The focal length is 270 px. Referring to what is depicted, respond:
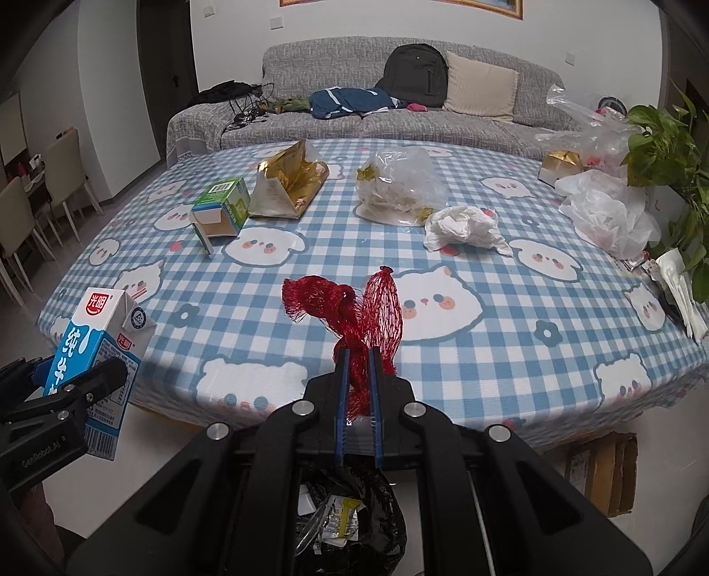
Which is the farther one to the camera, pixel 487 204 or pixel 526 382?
pixel 487 204

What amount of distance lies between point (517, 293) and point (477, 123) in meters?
1.134

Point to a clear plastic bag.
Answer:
(401,186)

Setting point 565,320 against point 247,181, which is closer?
point 565,320

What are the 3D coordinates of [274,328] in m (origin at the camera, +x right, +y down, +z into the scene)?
(-0.071, 0.033, 0.217)

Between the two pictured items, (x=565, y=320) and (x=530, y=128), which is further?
(x=530, y=128)

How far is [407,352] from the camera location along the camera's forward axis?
0.200 m

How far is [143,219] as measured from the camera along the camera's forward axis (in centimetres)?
37.1

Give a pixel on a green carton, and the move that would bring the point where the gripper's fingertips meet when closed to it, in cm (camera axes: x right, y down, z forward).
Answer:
(222, 208), offset (-16.2, -12.9, 14.8)

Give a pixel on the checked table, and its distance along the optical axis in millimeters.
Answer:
[443,355], 197 millimeters

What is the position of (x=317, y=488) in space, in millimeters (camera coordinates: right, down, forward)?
(-92, 422, 460)

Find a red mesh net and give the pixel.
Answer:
(355, 310)

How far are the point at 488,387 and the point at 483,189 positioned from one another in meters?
0.338

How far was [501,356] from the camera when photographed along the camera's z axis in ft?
0.635

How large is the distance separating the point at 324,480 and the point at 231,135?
4.114ft

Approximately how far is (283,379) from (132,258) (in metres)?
0.314

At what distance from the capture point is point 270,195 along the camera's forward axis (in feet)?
0.992

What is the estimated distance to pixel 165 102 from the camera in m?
1.972

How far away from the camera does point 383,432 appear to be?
66 millimetres

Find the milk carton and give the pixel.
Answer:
(100, 350)

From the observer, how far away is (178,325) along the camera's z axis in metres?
0.216

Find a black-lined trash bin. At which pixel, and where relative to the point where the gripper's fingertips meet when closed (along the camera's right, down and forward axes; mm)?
(350, 519), offset (-22, 407, 257)

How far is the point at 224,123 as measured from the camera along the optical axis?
0.969 meters
